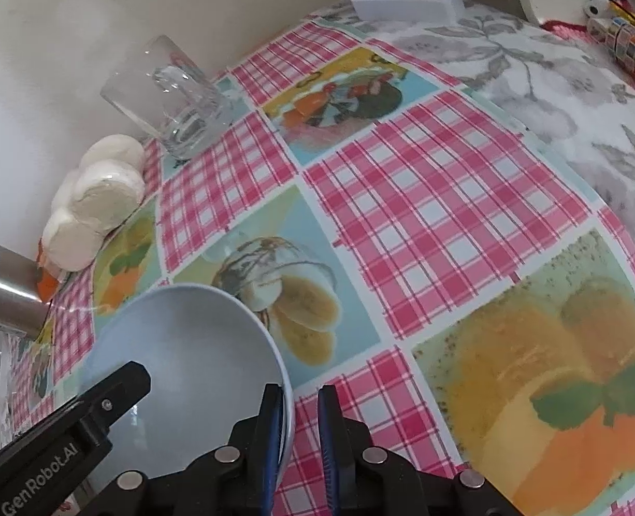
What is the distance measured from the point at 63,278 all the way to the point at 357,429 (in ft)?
1.387

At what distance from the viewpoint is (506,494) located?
85 millimetres

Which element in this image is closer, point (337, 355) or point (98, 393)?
point (98, 393)

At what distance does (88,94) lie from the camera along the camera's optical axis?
0.337 m

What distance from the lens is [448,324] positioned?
0.128 m

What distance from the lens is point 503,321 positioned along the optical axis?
0.118m

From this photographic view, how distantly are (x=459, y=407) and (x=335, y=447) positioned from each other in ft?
0.229

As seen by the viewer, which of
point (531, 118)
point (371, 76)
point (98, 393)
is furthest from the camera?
point (371, 76)

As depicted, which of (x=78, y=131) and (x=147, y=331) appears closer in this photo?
(x=147, y=331)

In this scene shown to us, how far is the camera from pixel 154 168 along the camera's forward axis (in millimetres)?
324

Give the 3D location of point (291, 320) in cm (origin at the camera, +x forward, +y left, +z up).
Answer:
(16.2, 1.3, -3.2)

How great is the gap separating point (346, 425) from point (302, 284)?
0.095m

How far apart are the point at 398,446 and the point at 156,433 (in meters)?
0.126

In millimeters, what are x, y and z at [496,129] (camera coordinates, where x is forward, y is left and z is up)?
(159, -107, 81)

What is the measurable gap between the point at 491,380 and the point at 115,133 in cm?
54.7

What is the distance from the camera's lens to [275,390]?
0.104 metres

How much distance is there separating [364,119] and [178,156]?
0.641 ft

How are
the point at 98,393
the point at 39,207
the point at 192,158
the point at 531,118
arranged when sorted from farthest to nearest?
the point at 39,207 → the point at 192,158 → the point at 531,118 → the point at 98,393

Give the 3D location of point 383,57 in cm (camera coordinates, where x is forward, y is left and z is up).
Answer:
(23.2, -5.8, 17.5)

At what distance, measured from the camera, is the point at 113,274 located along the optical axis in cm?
26.5

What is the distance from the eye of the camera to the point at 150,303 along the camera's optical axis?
5.88 inches

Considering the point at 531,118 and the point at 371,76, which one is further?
the point at 371,76

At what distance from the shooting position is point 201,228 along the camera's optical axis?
0.225 meters
